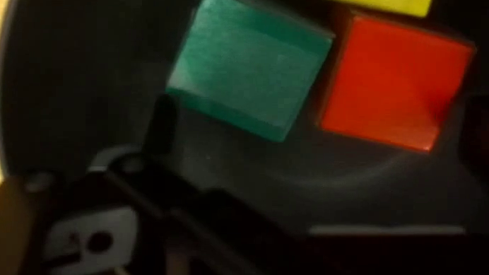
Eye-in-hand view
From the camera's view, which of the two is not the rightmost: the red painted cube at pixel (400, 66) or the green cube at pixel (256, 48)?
the green cube
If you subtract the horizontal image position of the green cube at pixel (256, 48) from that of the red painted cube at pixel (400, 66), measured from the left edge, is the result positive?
yes
